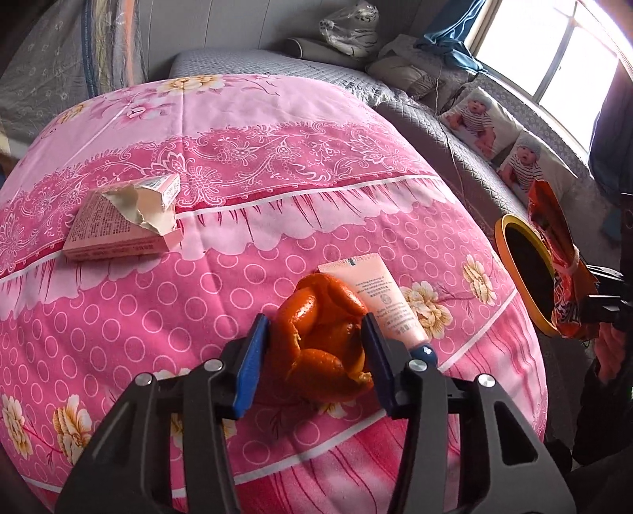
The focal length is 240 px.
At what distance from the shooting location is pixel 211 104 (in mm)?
277

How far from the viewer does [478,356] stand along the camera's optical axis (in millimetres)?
150

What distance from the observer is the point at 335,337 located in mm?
112

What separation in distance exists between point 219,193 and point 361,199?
0.13m

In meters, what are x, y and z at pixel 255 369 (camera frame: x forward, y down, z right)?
(0.087, 0.045, -0.024)

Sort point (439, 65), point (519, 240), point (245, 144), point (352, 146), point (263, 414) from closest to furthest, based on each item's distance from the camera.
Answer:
point (263, 414) < point (245, 144) < point (352, 146) < point (519, 240) < point (439, 65)

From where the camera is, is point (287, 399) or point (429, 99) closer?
point (287, 399)

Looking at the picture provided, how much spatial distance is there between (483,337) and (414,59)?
75.25 inches

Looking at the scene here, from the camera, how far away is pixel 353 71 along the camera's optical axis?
4.246 feet

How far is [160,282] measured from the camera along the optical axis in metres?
0.13

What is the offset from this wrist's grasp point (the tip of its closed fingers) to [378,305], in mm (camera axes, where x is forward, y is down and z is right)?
(13, -5, 38)

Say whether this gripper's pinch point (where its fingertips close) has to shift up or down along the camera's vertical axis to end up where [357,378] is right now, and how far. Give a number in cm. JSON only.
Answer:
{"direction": "down", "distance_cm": 2.1}

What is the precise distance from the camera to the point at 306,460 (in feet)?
0.31

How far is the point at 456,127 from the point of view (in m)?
1.01

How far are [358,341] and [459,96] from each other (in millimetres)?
1676

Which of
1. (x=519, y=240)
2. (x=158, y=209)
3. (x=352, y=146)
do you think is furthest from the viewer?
(x=519, y=240)

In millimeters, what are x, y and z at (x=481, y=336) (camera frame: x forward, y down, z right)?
(162, 67, 138)

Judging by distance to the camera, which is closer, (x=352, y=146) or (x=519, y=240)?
(x=352, y=146)

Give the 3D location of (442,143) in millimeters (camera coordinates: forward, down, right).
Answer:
(815, -462, 510)

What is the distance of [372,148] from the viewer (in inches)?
11.27

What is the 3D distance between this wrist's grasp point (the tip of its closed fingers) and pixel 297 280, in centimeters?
3.7

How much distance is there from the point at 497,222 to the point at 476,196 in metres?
0.47

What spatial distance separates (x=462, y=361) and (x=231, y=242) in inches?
7.52

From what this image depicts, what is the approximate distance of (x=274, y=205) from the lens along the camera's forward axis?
19.4cm

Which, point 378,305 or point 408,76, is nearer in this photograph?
point 378,305

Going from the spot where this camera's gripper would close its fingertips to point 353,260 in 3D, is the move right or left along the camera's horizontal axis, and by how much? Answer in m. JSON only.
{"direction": "right", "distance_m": 0.027}

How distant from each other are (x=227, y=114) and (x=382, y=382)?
1.097 feet
